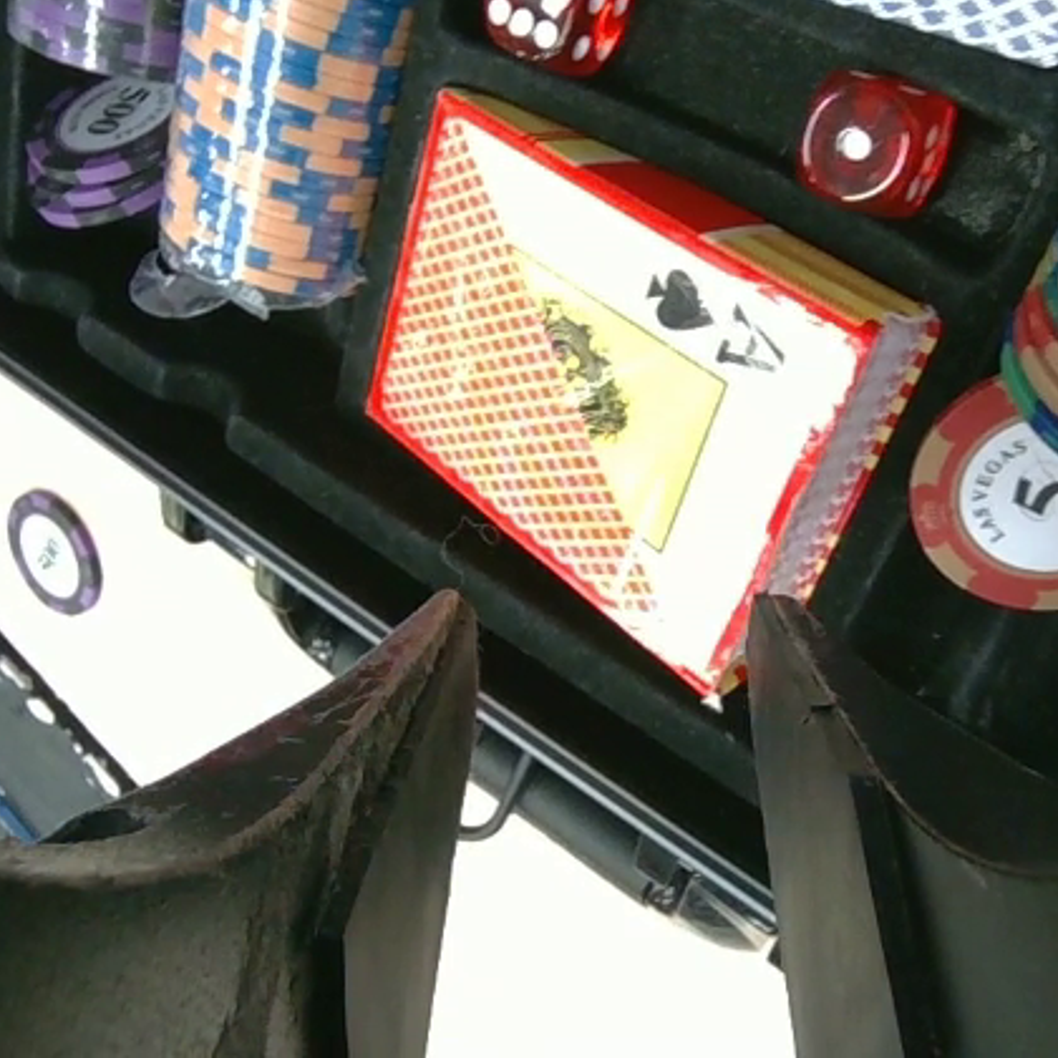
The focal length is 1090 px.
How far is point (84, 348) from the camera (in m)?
0.23
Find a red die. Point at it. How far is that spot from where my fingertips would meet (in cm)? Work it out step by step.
Where the fingertips would meet: pixel (616, 611), depth: about 14.9 cm
Red die: pixel (877, 132), depth: about 15.3 cm
Ahead = object depth - fingertip depth = 15.3 - 14.9 = 0.4 cm
Right of the fingertips: about 3.7 cm
Down from the fingertips: about -6.7 cm
Total distance = sqrt(ahead^2 + right^2 + down^2) = sqrt(0.4^2 + 3.7^2 + (-6.7)^2) = 7.7 cm
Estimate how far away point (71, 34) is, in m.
0.20
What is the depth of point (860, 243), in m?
0.16
